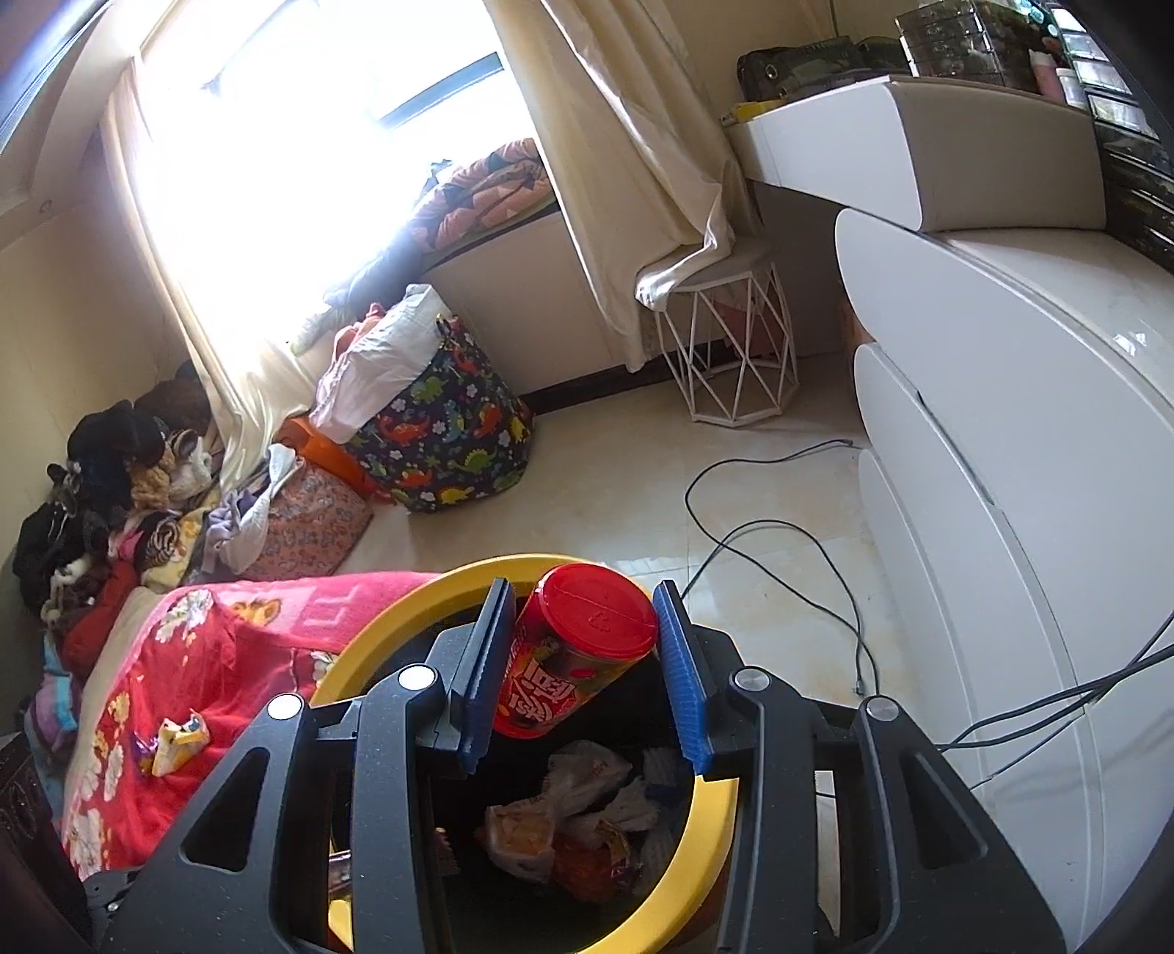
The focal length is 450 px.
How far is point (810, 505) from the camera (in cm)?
85.4
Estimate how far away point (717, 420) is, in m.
1.172
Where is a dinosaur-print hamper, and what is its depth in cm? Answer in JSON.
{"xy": [450, 439], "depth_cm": 119.0}
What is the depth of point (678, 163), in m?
0.796
